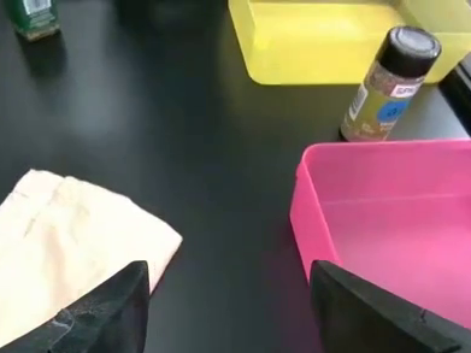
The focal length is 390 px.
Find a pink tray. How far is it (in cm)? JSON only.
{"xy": [448, 217], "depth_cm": 34.8}
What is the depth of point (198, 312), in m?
0.28
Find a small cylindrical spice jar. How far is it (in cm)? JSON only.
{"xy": [411, 47], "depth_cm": 30.8}
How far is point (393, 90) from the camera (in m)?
0.33
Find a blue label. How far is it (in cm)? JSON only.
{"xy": [394, 107], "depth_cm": 34.2}
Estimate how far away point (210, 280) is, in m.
0.30
